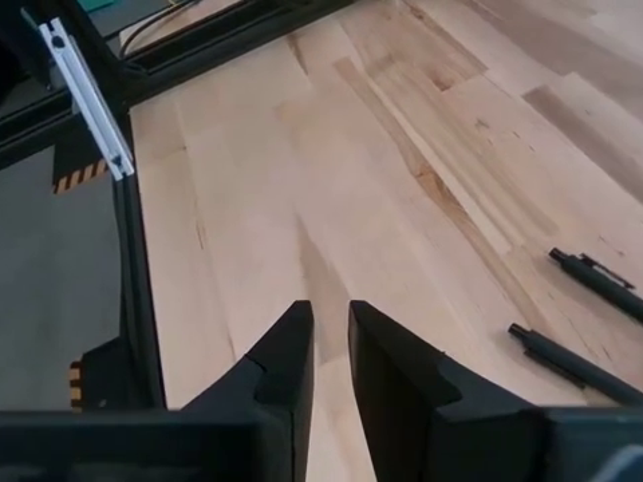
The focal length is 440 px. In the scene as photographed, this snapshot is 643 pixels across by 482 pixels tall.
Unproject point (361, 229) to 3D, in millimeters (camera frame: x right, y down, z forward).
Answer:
(27, -8, 304)

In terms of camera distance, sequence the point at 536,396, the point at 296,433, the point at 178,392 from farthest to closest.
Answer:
the point at 178,392
the point at 536,396
the point at 296,433

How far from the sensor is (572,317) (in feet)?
0.789

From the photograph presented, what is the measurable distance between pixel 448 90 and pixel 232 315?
24.5 centimetres

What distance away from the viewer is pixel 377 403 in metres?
0.081

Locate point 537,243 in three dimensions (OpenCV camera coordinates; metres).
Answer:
(0.130, 0.001, 0.269)

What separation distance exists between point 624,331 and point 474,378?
0.212 meters

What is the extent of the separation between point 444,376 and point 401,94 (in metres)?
0.336

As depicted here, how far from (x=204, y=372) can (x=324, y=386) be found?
0.079m

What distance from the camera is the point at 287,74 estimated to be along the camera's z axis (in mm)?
421

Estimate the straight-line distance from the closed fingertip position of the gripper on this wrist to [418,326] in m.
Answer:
0.160

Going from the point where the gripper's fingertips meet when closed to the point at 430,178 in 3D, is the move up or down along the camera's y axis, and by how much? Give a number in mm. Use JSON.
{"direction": "up", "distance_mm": 63}

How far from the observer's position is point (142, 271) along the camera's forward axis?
0.330m

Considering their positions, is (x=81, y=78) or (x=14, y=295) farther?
(x=14, y=295)

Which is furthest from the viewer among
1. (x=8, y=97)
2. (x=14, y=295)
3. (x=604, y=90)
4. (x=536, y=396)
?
(x=8, y=97)

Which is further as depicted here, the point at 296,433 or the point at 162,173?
the point at 162,173

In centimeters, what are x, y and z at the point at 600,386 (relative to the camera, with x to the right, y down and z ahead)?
(13.4, 7.0, 21.6)

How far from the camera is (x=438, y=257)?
27.9 centimetres

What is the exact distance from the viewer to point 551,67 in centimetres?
34.4

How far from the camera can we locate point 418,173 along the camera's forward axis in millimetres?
318

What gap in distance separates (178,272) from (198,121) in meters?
0.170

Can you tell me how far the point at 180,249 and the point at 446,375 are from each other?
0.296 metres

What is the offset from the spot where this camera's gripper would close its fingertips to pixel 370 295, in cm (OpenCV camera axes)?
(2.6, 1.6, 16.5)

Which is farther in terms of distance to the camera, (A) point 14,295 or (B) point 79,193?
(B) point 79,193

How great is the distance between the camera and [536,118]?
1.049 feet

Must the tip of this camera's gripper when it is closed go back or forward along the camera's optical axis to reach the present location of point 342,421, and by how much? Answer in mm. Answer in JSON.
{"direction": "forward", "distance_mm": 128}

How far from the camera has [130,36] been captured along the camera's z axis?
53.7 centimetres
